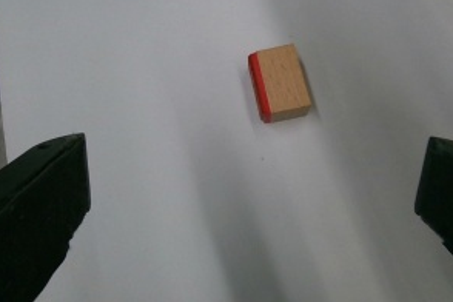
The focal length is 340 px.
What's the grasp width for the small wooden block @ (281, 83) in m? ~0.025m
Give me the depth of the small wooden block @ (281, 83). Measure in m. ~0.168m
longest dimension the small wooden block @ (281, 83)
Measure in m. ~0.038m
